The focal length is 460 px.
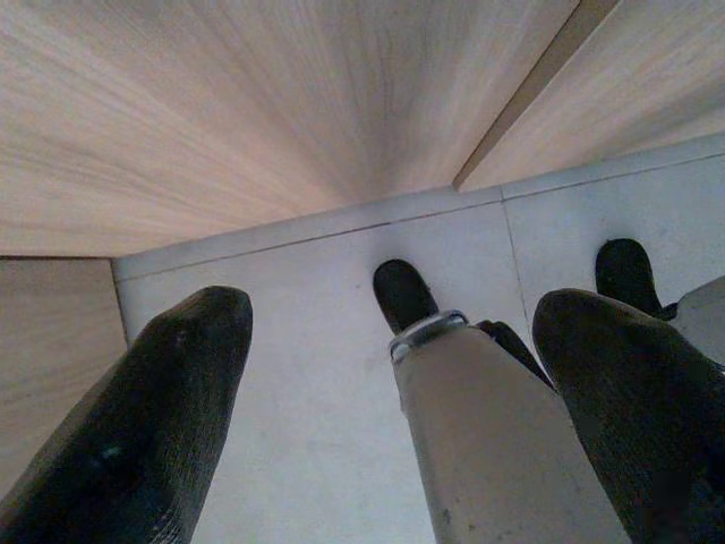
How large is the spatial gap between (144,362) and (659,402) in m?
0.074

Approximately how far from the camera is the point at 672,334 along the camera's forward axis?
0.073 meters

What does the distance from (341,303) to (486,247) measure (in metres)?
0.215

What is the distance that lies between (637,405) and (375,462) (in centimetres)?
65.0

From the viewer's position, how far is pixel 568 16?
18.6 centimetres

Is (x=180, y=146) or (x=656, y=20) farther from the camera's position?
(x=180, y=146)

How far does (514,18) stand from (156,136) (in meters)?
0.172

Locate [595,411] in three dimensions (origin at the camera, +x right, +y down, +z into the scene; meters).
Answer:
(0.041, 0.025, 0.081)

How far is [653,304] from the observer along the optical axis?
0.594 meters

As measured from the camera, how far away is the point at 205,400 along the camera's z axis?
73mm

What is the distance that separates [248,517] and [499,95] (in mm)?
675

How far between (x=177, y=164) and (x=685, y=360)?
0.276 m

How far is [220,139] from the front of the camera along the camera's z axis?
250 millimetres

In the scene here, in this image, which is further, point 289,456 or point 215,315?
point 289,456

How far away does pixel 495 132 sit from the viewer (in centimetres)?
35.1

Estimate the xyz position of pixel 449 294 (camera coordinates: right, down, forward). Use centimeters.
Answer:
(11.6, 3.0, 64.5)

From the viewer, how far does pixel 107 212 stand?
0.379m

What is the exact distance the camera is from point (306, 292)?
656 mm

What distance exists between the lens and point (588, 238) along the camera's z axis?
0.625 m

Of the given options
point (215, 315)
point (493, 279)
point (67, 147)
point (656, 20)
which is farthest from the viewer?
point (493, 279)

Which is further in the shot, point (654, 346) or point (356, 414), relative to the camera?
point (356, 414)

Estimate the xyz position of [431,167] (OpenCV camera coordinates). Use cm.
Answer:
(6.6, -10.7, 46.9)

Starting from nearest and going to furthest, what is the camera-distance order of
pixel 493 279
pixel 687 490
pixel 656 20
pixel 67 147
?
pixel 687 490
pixel 656 20
pixel 67 147
pixel 493 279
